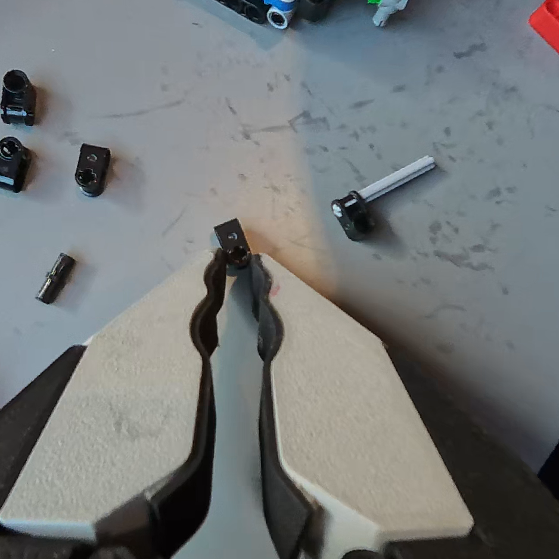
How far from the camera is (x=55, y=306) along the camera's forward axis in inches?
5.60

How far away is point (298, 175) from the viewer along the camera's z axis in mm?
163

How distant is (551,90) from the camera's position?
7.31 inches

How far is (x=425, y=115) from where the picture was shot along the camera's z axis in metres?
0.175

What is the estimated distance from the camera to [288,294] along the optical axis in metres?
0.111

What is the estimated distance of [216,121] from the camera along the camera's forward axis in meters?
0.161

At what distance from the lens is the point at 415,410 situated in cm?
8.3

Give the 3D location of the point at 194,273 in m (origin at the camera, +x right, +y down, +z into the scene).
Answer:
(-0.022, -0.001, 0.117)

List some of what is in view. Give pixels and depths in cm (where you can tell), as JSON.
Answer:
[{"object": "small black connector", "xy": [230, 242]}, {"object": "tiny black pin", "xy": [55, 278], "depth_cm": 13.8}, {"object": "gray table", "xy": [534, 286], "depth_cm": 17.3}]

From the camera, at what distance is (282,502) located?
0.233 ft
